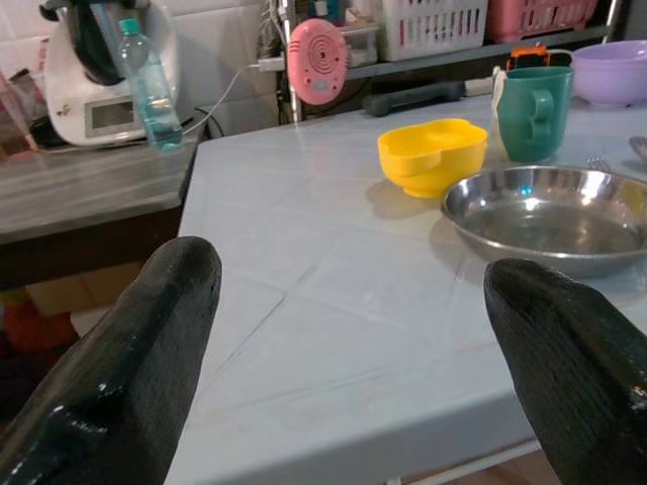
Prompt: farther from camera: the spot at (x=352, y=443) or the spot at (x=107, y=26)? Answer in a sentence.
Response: My answer is the spot at (x=107, y=26).

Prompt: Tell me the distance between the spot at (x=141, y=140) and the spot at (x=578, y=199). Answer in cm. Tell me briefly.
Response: 82.1 centimeters or so.

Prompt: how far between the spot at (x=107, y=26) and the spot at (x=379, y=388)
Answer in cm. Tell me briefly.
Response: Approximately 92.9 centimeters.

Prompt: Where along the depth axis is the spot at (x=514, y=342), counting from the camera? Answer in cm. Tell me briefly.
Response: Approximately 8.8 centimeters.

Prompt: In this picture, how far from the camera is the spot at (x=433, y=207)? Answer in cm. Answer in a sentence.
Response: I'd say 38.1 centimeters.

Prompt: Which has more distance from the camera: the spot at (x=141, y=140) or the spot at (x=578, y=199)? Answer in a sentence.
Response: That's the spot at (x=141, y=140).

